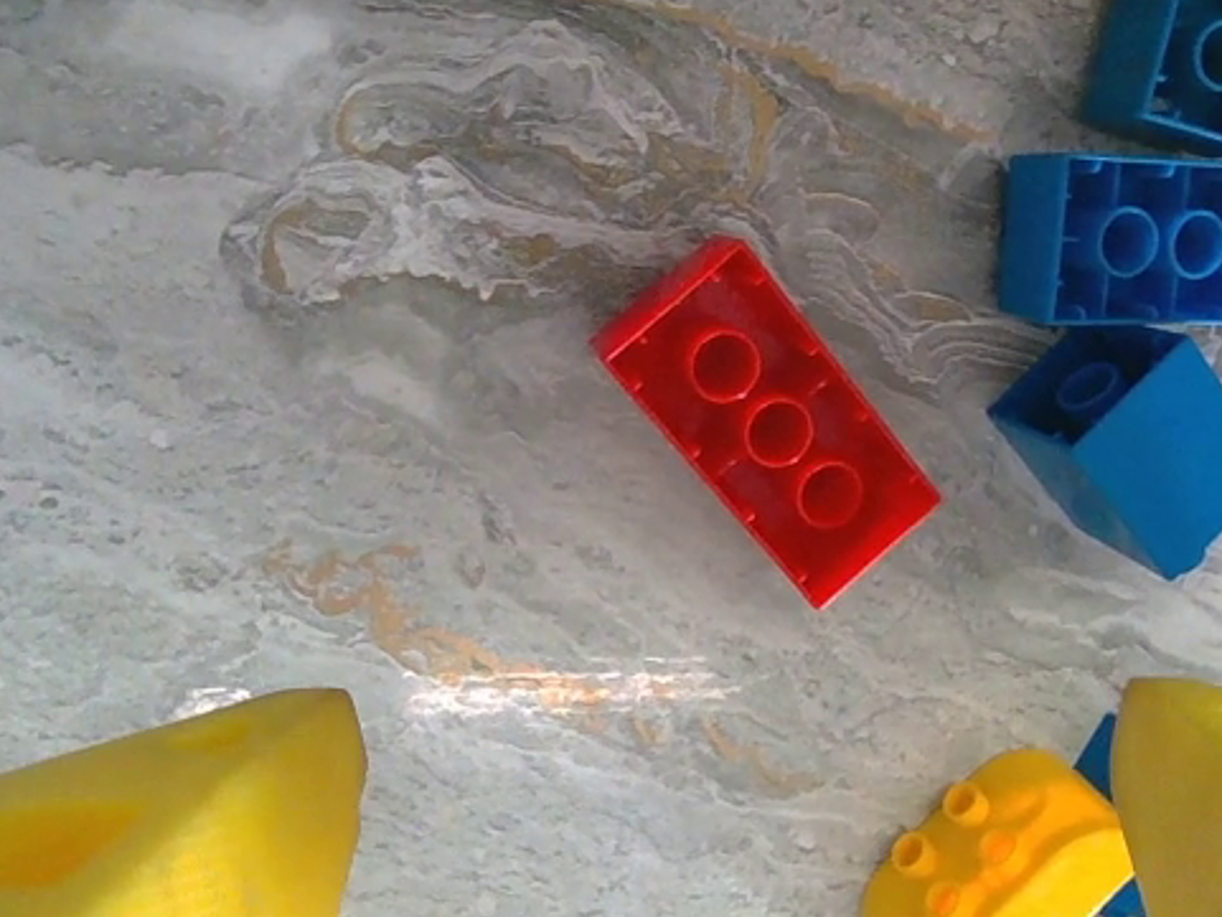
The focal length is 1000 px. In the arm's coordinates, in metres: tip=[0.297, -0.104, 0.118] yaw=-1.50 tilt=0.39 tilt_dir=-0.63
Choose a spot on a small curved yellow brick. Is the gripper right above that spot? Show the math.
Small curved yellow brick: at (992, 905)
Spot straight below the gripper: (593, 468)
Gap right in the picture ≈ 0.075 m
Gap up in the picture ≈ -0.091 m
Picture right, in the arm's axes = (cos(yaw), sin(yaw)) = (cos(-1.50), sin(-1.50)) = (0.071, -0.997)
Picture up, in the arm's axes = (-sin(yaw), cos(yaw)) = (0.997, 0.071)
Move = gap right * picture right + gap up * picture up = 0.075 * (0.071, -0.997) + (-0.091) * (0.997, 0.071) = (-0.085, -0.081) m
Goal = tip + move = (0.297, -0.104) + (-0.085, -0.081) = (0.212, -0.185) m
Length of the move = sqrt((-0.085)^2 + (-0.081)^2) = 0.117 m
Lined up (within 0.02 m)? 0.117 >= 0.02, so no
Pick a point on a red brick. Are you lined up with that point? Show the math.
Red brick: at (771, 420)
Spot straight below the gripper: (593, 468)
Gap right in the picture ≈ 0.030 m
Gap up in the picture ≈ 0.011 m
Picture right, in the arm's axes = (cos(yaw), sin(yaw)) = (cos(-1.50), sin(-1.50)) = (0.071, -0.997)
Picture up, in the arm's axes = (-sin(yaw), cos(yaw)) = (0.997, 0.071)
Move = gap right * picture right + gap up * picture up = 0.030 * (0.071, -0.997) + 0.011 * (0.997, 0.071) = (0.013, -0.029) m
Goal = tip + move = (0.297, -0.104) + (0.013, -0.029) = (0.310, -0.133) m
Length of the move = sqrt(0.013^2 + (-0.029)^2) = 0.032 m
Lined up (within 0.02 m)? 0.032 >= 0.02, so no
